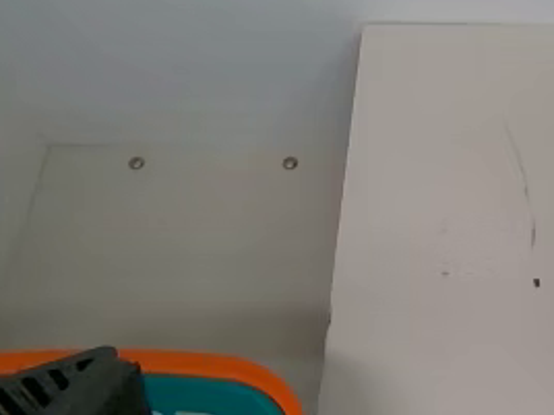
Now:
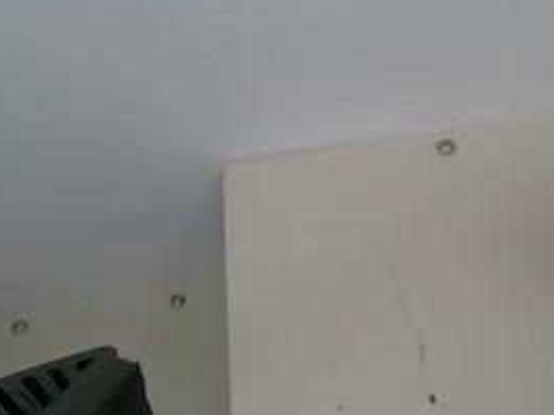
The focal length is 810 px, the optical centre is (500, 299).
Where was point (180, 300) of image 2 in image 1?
[294, 162]
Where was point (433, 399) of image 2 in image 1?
[536, 283]
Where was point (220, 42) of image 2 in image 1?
out of view
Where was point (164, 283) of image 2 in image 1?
[278, 145]
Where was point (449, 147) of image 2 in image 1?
out of view
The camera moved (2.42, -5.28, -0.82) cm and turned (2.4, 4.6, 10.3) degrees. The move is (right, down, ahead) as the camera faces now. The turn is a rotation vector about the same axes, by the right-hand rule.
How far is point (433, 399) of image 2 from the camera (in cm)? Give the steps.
In image 1: (536, 283)
Lens distortion: small
Without the rotation = (536, 283) rotated by (-2.4, -4.6, -10.3) degrees = (471, 316)
Disparity in y = 316 − 399 = -83 px
Pixels from centre = 316 − 299 = 17 px
Depth = (focal length × move down − pixels from centre × move ahead) ÷ disparity = (810 × (-5.28) − 17 × (-0.82)) ÷ (-83) = (-4276.8 − (-13.94)) ÷ (-83) = -4262.86 ÷ (-83) = 51.4 cm
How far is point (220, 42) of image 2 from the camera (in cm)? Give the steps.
In image 1: out of view, so can't triangulate
Depth ≈ 51.9 cm
